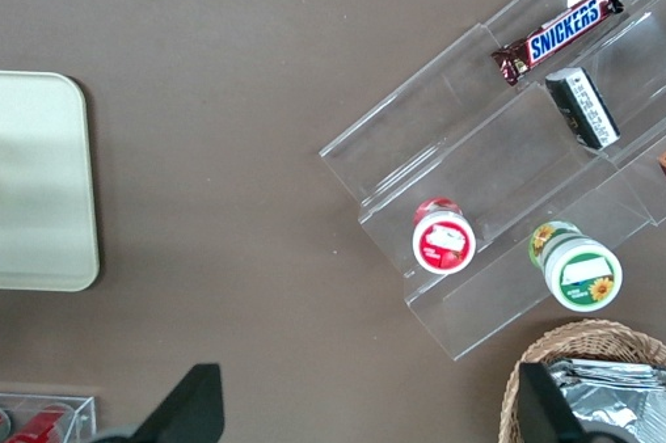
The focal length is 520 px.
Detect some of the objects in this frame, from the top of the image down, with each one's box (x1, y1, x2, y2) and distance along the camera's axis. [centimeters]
1. small black box: [545, 68, 619, 149], 43.6 cm
2. clear plastic bin: [405, 159, 652, 359], 56.1 cm
3. white round container: [413, 198, 476, 275], 40.3 cm
4. white round container: [530, 222, 623, 312], 36.9 cm

